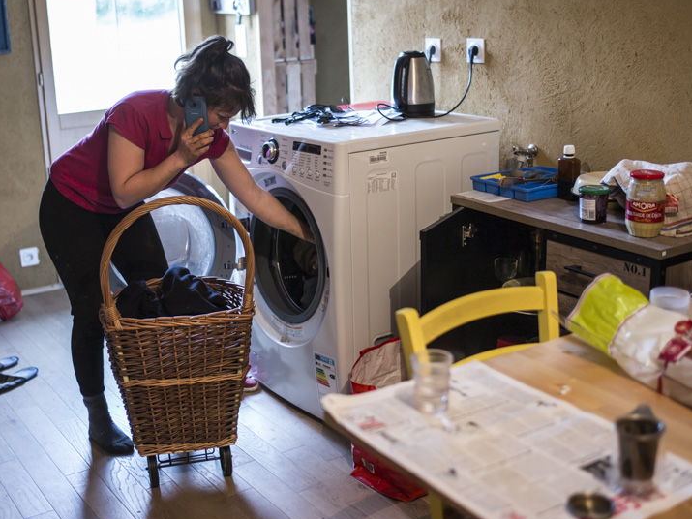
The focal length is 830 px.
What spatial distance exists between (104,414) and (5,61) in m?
2.13

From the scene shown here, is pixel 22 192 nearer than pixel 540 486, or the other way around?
pixel 540 486

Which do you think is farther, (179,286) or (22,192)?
(22,192)

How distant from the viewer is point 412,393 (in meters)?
1.37

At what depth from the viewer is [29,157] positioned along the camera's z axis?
4.13 metres

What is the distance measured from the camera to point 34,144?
13.5 feet

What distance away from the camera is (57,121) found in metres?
4.14

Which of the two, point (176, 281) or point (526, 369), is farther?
point (176, 281)

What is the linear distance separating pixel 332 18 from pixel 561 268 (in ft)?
10.7

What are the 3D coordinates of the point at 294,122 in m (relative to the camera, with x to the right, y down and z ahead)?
(-0.18, -0.48, 2.89)

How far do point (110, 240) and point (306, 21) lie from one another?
8.35ft

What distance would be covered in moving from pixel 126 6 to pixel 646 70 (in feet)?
9.11

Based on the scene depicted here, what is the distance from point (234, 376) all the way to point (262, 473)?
36cm

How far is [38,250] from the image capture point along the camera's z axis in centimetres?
425

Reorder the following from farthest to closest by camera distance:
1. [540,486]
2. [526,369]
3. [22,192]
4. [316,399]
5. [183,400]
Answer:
[22,192] > [316,399] > [183,400] > [526,369] > [540,486]

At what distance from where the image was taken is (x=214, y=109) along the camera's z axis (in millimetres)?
2266

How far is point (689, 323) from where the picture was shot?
142 centimetres

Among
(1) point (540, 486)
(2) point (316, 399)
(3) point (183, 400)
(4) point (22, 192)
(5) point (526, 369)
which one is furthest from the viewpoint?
(4) point (22, 192)

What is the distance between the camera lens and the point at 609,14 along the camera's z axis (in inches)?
103

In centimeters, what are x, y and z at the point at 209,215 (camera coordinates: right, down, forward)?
(-52, -17, 315)

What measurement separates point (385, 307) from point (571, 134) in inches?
33.6

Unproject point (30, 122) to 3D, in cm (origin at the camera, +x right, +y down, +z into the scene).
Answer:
(-158, -69, 409)

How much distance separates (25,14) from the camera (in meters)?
3.95
